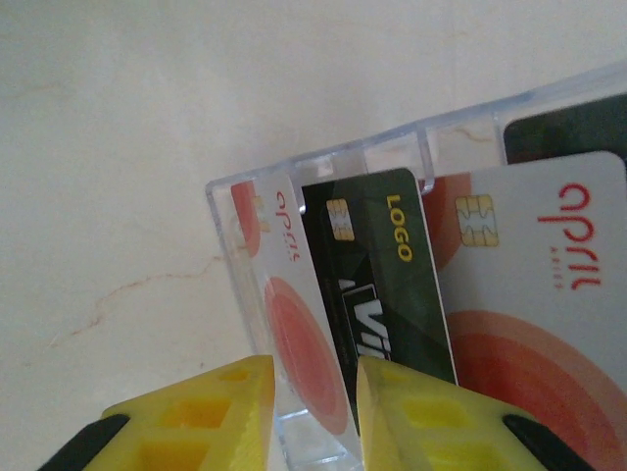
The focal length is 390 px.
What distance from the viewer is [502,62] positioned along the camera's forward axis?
148 millimetres

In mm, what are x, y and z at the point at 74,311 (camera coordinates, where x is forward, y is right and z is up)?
(145, -90, -29)

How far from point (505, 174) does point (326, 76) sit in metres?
0.088

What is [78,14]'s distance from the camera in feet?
0.427

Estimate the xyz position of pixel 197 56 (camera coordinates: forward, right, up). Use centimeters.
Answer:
(13.6, -4.1, 6.4)

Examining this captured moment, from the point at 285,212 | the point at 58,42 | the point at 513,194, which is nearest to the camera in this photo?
the point at 513,194

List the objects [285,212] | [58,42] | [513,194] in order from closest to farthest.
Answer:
[513,194]
[285,212]
[58,42]

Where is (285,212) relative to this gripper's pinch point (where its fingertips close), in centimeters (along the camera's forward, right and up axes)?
(1.3, -0.9, 4.0)

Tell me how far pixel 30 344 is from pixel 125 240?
0.055m

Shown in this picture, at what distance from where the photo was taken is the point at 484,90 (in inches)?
5.85

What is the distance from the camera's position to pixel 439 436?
0.060 metres

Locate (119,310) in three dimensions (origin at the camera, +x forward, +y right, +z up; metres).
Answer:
(0.147, -0.074, -0.029)

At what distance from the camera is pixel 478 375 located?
9.3cm

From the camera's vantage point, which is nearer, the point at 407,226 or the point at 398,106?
the point at 407,226

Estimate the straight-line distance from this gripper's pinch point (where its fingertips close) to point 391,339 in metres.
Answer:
0.021

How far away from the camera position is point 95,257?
14.3 centimetres

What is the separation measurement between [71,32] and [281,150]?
82mm

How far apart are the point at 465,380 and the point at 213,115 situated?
11.8 centimetres

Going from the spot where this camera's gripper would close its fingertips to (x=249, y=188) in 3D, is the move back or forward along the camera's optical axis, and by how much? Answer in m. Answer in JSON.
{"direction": "forward", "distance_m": 0.031}

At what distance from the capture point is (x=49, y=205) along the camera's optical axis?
0.455ft

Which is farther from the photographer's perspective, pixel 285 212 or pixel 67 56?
pixel 67 56

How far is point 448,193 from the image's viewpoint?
86 millimetres

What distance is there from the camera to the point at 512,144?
80 millimetres

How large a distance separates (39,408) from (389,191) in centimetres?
16.0

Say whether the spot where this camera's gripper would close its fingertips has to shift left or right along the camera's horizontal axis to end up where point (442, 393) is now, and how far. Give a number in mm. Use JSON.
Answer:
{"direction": "right", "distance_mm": 23}
